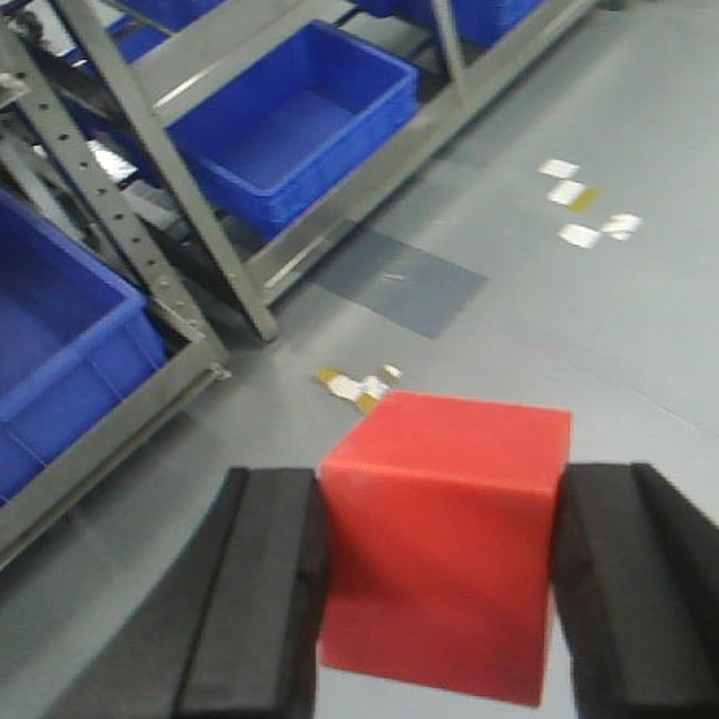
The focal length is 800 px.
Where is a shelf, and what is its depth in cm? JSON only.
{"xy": [245, 33], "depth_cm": 114.7}
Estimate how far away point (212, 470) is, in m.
1.438
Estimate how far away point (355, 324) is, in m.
1.520
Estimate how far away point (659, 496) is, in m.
0.102
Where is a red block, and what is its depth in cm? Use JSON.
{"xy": [441, 541], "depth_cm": 10.8}
